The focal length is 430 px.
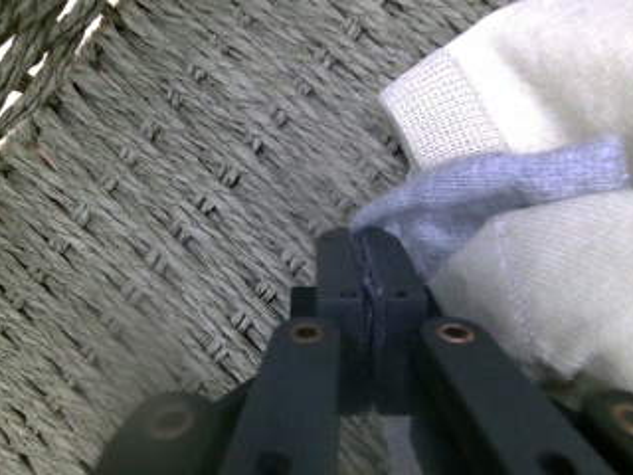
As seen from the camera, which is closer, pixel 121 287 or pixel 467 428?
pixel 467 428

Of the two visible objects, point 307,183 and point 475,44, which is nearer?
point 475,44

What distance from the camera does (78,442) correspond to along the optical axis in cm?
12.2

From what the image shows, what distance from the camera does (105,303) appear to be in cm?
12.0

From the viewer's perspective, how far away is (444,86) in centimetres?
8.9

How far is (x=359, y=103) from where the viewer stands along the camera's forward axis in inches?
4.36

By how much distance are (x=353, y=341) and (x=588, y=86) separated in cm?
6.3

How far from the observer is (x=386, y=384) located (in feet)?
0.251

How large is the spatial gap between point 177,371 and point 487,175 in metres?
0.093

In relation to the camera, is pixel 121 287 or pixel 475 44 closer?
pixel 475 44

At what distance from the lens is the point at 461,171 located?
8.2cm

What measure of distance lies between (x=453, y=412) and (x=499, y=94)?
2.49 inches

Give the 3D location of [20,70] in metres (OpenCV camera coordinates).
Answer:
(-0.073, -0.041, 0.105)

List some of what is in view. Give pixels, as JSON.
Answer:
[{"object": "pale grey sock", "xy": [479, 192]}]

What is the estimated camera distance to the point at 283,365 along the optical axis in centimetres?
6.1

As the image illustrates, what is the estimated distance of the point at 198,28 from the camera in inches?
4.56

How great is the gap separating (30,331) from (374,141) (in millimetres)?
111

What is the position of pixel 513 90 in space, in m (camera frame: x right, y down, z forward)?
(0.040, -0.030, 0.086)
